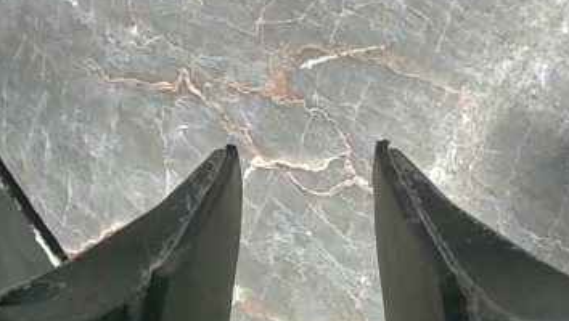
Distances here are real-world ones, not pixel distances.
distance from the spot at (x=65, y=276) to the spot at (x=245, y=275) = 172 millimetres
the spot at (x=169, y=228) depth from viewpoint = 101 millimetres
distance from the spot at (x=32, y=276) to the spot at (x=169, y=228) = 264 millimetres
further back: the spot at (x=65, y=276) or the spot at (x=491, y=97) = the spot at (x=491, y=97)
camera-to-spot at (x=16, y=13) distance = 335 millimetres
the spot at (x=261, y=264) camera depth = 250 millimetres
the spot at (x=245, y=275) z-depth = 255 millimetres
